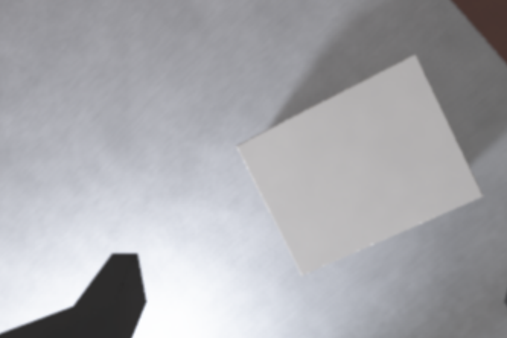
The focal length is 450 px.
<question>What's the remaining forward stroke to the box seen at <360, 166>? Tell me briefly.</question>
<answer>About 21 cm, forward only.</answer>
<question>is the gripper right of the spot at <430, 11></question>
<answer>no</answer>
<question>After going 15 cm forward, am I still short of the spot at <430, 11>?</question>
<answer>yes</answer>
<question>Still short of the spot at <127, 86> after the jaws advance 20 cm straight ahead?</question>
<answer>yes</answer>
<question>how far is the box seen at <360, 166> off the gripper centerline, left or right? Tell me briefly.</question>
<answer>My estimate is 4 cm right.</answer>
<question>Vertically, in the tool's frame, how far is it from the tool tip's line to the spot at <430, 11>? Tell me briefly.</question>
<answer>About 3 cm up.</answer>
